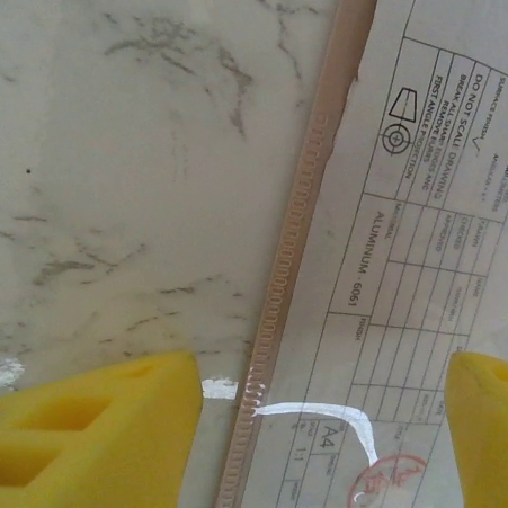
Pointing the fingers straight at the drawing sheet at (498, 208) calls for a shift of 1.6 in right and 1.1 in up.
Looking down the gripper's axis, the fingertips are behind the drawing sheet by 1.0 in.
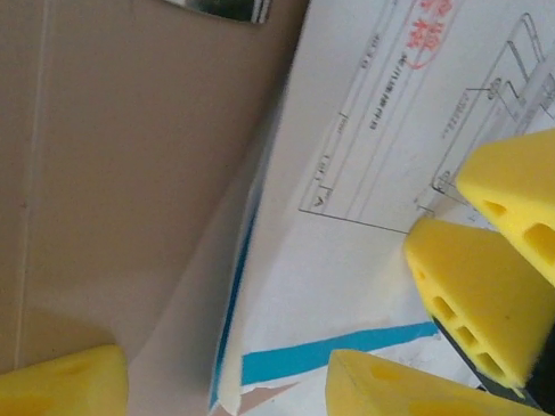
Pointing the fingers straight at the drawing sheet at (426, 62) calls for a shift of 2.1 in right and 2.1 in up.
Looking down the gripper's axis, the fingertips are behind the drawing sheet by 2.3 in.
